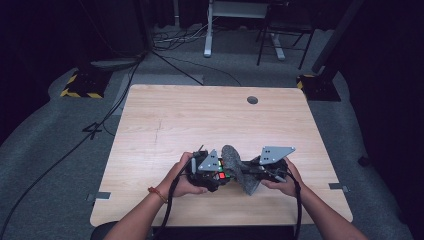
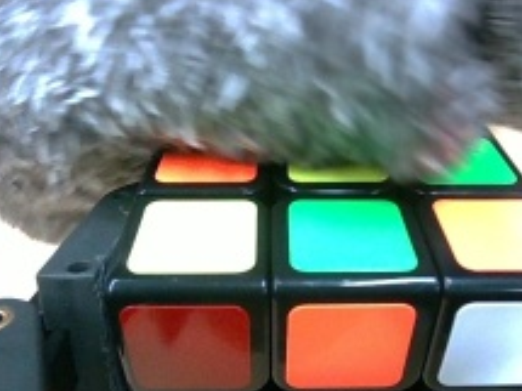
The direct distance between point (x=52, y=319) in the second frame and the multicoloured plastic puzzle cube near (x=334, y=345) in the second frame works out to 3.9 cm.
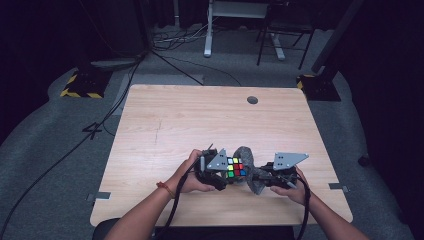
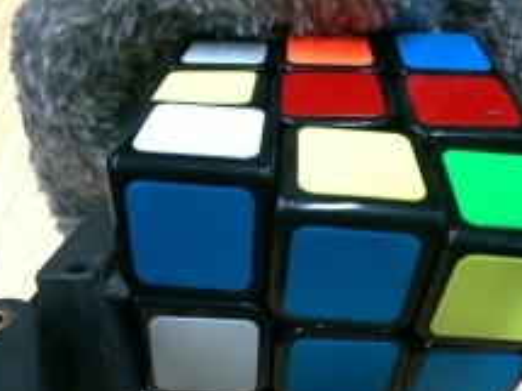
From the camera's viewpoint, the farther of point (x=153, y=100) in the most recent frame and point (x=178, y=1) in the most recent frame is point (x=178, y=1) in the most recent frame.
